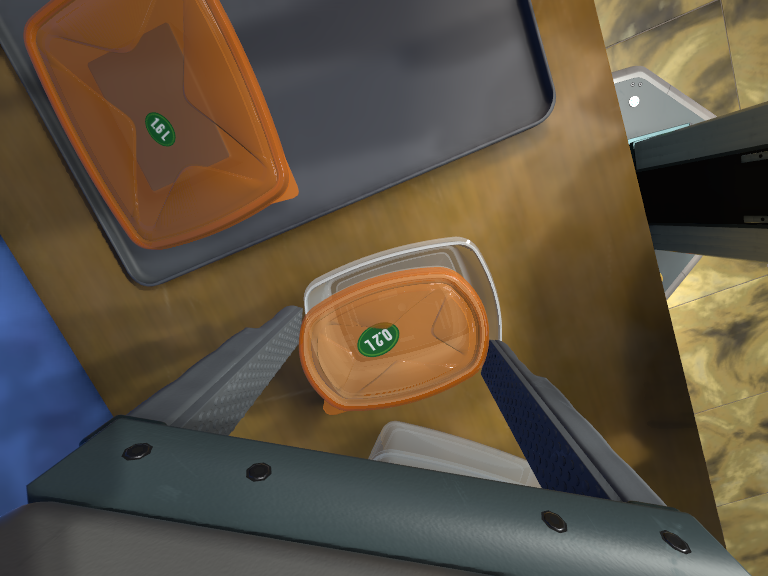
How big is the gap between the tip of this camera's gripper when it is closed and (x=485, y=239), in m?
0.148

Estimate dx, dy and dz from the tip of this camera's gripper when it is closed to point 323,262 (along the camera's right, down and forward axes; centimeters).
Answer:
(-6.2, -5.7, 10.2)

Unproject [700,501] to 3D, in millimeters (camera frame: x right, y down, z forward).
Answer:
(333, 224, 346)

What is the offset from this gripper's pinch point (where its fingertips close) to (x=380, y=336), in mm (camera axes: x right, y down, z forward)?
(-8, -4, -6)

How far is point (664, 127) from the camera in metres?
0.715

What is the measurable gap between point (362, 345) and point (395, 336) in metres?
0.021

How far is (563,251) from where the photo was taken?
298 millimetres

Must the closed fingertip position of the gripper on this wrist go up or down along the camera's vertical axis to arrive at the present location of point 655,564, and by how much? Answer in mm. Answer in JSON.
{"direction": "down", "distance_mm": 16}

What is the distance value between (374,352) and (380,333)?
0.042 ft

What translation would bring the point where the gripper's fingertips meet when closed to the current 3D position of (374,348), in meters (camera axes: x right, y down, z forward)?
(-0.011, 0.004, -0.004)

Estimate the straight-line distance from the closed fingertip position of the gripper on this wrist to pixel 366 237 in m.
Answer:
0.126

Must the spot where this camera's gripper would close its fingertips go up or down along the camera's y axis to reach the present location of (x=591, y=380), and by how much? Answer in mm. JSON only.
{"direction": "down", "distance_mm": 57}

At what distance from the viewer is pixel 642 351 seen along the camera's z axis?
0.314m

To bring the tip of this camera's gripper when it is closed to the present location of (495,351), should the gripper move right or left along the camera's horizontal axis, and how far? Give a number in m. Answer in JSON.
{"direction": "right", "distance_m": 0.058}

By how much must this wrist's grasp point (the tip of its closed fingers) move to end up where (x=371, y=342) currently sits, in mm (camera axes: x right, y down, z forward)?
(-13, 0, -4)

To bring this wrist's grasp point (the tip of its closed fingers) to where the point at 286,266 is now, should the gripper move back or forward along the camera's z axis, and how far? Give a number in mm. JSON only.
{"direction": "forward", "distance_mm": 104}

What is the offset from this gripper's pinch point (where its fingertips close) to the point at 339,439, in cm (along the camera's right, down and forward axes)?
(-5.2, 12.6, 14.0)

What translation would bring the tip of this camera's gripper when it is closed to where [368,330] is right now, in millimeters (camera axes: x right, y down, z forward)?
(-15, -7, -6)

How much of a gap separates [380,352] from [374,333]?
0.013 m

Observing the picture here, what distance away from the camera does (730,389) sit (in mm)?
1109
